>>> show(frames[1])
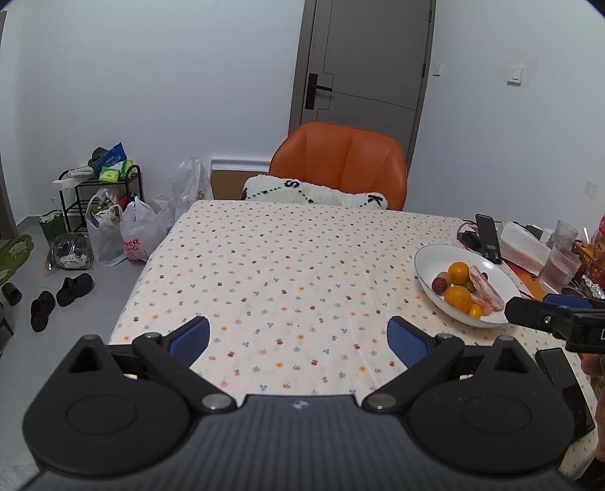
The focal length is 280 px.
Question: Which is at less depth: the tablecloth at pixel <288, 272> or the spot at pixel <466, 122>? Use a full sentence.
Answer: Of the tablecloth at pixel <288, 272> and the spot at pixel <466, 122>, the camera is closer to the tablecloth at pixel <288, 272>.

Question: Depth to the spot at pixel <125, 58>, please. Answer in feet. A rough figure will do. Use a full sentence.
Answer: Seen from the camera, the spot at pixel <125, 58> lies at a depth of 4 feet.

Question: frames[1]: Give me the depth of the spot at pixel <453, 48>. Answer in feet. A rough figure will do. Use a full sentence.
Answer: From the look of it, the spot at pixel <453, 48> is 4 feet from the camera.

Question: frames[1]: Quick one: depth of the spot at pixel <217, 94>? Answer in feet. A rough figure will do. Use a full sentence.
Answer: The distance from the camera to the spot at pixel <217, 94> is 5 feet.

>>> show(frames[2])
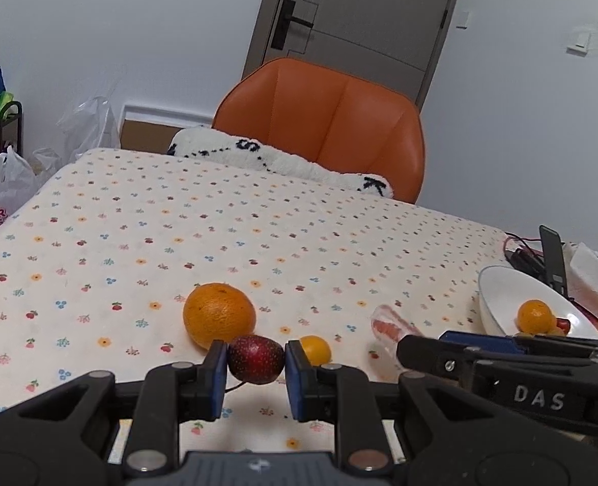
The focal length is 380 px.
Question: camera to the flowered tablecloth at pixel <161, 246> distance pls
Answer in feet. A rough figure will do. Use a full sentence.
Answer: The depth of the flowered tablecloth at pixel <161, 246> is 1 foot.

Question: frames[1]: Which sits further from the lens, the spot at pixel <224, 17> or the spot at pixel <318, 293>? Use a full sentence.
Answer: When the spot at pixel <318, 293> and the spot at pixel <224, 17> are compared by camera distance, the farther is the spot at pixel <224, 17>.

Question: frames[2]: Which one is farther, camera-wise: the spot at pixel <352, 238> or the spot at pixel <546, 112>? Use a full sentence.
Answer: When the spot at pixel <352, 238> and the spot at pixel <546, 112> are compared by camera distance, the farther is the spot at pixel <546, 112>.

